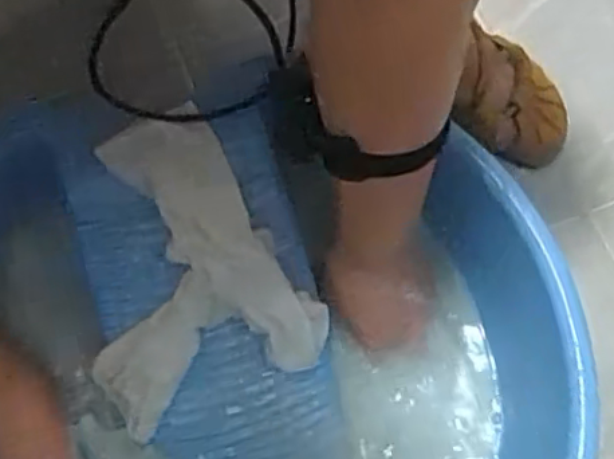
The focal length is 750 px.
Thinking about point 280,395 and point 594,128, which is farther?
point 594,128

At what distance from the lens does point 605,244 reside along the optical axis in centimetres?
71.1

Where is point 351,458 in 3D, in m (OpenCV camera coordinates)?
(0.035, 0.177, 0.579)

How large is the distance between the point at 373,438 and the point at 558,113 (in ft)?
1.16

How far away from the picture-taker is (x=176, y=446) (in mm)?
559

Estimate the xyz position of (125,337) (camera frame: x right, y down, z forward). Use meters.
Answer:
(-0.133, 0.079, 0.545)

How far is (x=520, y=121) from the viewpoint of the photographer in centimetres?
69.9

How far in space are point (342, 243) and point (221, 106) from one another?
0.13 meters

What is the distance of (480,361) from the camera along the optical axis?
598 millimetres

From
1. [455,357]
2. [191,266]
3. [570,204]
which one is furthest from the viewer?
[570,204]

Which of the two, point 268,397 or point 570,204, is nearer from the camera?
point 268,397

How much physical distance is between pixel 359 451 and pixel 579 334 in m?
0.19

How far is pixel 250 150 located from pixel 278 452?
9.12 inches

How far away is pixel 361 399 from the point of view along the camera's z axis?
0.59m

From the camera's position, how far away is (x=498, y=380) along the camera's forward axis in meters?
0.59

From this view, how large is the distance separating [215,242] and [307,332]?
3.70 inches

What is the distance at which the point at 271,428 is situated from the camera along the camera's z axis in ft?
1.89

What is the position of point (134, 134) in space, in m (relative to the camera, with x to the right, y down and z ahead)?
(-0.120, -0.066, 0.522)

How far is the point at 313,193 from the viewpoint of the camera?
54.3 cm

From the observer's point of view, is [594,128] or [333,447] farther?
[594,128]

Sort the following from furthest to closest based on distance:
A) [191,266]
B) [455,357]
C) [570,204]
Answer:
[570,204], [455,357], [191,266]

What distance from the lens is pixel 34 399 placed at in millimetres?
548

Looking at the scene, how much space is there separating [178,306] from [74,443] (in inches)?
5.16
